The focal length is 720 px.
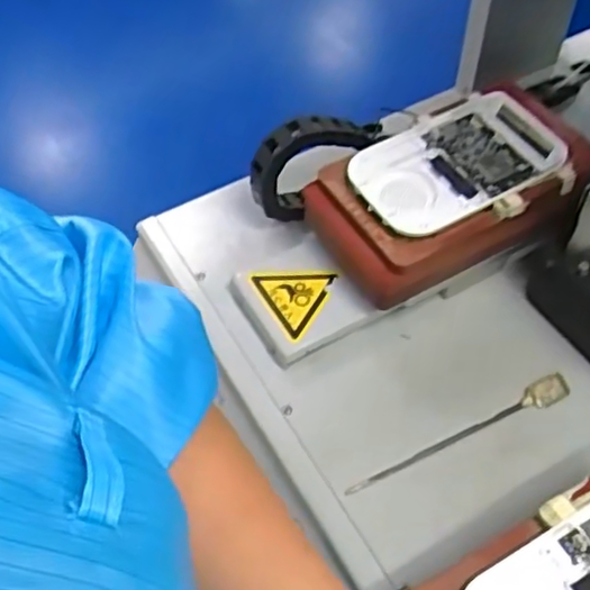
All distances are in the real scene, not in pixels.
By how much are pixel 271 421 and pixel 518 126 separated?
0.321 m

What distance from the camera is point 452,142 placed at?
0.603 meters

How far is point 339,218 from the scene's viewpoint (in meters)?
0.575

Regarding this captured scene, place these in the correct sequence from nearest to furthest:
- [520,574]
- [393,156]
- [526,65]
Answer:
[520,574] → [393,156] → [526,65]

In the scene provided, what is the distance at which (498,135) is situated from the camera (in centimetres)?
61.1

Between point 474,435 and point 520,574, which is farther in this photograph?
point 474,435

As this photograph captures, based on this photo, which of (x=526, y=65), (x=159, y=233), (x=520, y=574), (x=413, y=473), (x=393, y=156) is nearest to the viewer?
(x=520, y=574)

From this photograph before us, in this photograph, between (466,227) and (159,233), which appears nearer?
(466,227)

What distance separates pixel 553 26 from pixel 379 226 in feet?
1.106

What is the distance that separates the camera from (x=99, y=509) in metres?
0.196

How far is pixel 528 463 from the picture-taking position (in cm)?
53.4

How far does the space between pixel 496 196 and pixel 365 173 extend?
4.04 inches

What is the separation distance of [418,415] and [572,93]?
42.5 centimetres

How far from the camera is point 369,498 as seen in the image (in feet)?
1.694

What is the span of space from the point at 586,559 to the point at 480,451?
14.1 cm

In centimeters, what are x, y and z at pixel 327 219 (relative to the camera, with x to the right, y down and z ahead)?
(2.6, -6.1, 58.6)

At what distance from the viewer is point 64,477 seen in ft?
0.638

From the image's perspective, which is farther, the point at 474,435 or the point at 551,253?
the point at 551,253

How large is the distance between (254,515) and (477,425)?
28.3 cm

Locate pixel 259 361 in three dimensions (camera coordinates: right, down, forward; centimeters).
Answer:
(-2.9, 5.4, 58.6)

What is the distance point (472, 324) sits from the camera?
606mm

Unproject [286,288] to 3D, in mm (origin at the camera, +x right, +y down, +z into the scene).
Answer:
(-8, -6, 604)

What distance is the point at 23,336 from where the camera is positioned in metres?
0.222
